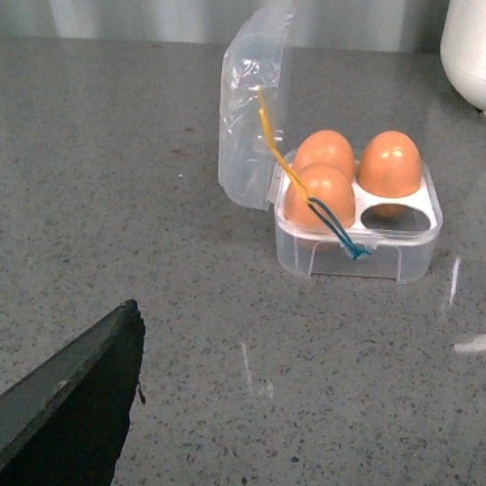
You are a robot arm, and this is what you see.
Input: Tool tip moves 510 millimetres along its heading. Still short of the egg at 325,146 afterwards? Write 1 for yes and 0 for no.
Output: 0
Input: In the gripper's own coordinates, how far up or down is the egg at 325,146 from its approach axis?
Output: down 61 millimetres
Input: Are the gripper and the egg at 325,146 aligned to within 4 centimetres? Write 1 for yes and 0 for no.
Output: 0
